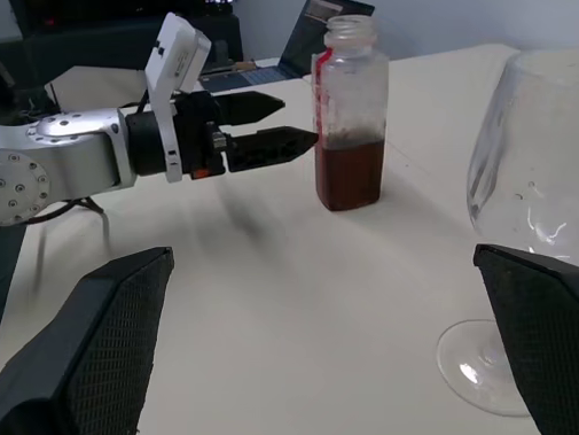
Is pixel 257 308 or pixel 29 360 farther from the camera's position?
pixel 257 308

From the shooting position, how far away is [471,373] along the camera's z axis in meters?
0.269

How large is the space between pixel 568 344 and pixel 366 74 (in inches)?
12.19

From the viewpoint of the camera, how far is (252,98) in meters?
0.393

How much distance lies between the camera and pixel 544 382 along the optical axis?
0.258ft

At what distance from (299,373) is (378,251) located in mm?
128

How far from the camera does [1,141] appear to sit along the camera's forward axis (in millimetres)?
301

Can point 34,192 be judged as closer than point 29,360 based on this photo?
No

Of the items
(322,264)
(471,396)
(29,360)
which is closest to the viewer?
(29,360)

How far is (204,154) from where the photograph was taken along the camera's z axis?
1.168 feet

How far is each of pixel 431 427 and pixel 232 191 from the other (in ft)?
0.949

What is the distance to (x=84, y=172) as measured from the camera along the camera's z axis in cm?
32.9

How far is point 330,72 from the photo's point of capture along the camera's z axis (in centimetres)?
35.2

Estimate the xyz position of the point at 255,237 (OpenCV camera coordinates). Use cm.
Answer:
(-3.0, 1.7, 39.6)

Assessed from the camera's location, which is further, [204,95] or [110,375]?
[204,95]

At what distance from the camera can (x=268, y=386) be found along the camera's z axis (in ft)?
0.910

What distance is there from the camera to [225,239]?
15.59 inches

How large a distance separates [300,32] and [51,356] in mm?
1018

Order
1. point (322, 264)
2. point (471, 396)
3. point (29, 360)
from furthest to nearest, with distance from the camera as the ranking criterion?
point (322, 264) → point (471, 396) → point (29, 360)

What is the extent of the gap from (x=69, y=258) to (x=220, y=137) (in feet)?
0.574

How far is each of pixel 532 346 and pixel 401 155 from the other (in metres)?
0.426

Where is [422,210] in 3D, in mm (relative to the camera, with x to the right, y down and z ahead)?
(119, -6, 410)

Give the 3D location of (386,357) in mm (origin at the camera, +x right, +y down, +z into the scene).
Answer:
(61, 87, 284)
